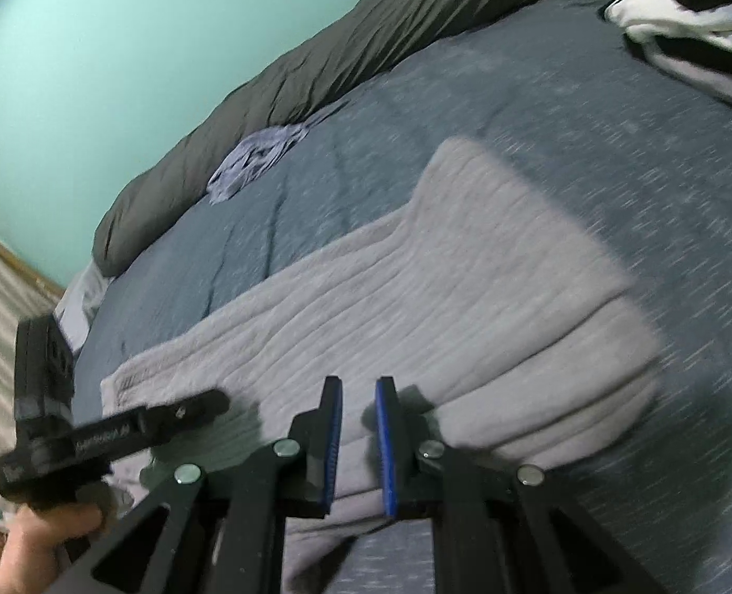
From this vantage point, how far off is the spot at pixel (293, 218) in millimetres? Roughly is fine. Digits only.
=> 381
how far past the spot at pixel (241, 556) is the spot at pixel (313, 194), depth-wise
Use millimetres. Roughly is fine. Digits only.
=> 350
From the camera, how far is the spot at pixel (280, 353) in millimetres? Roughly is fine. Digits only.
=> 215
